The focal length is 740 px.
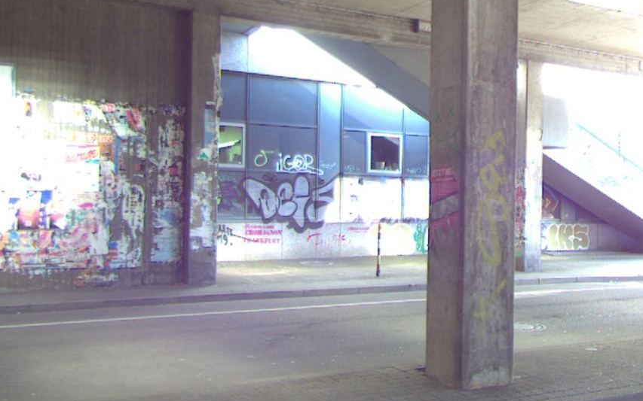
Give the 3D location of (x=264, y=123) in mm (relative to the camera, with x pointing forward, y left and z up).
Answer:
(17200, 1250, 1693)

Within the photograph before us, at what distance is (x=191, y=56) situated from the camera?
503 inches

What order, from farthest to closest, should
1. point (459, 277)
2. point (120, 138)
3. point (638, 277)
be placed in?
point (638, 277), point (120, 138), point (459, 277)

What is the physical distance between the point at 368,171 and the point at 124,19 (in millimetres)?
7386

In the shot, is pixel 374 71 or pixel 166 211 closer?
pixel 166 211

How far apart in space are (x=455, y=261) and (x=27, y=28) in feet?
29.9

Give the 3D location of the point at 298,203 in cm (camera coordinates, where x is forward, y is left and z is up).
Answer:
(1752, 49, -7)

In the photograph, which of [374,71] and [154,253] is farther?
[374,71]

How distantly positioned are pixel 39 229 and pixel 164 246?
188 cm

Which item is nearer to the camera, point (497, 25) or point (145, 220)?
point (497, 25)

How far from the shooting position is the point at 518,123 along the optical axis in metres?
15.6

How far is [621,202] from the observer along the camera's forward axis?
19207 mm

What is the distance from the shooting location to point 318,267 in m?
15.2

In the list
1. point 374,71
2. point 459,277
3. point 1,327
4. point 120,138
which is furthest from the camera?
point 374,71

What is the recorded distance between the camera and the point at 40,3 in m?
12.1

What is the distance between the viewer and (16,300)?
10.8m

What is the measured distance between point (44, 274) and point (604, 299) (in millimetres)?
8549

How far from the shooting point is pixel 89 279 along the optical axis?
1242cm

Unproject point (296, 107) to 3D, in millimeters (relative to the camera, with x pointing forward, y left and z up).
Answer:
(17474, 529, 2064)

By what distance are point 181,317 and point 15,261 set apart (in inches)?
151

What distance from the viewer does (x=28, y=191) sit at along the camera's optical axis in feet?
39.6

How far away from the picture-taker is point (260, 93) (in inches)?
673

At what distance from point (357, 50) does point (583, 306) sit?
750 cm
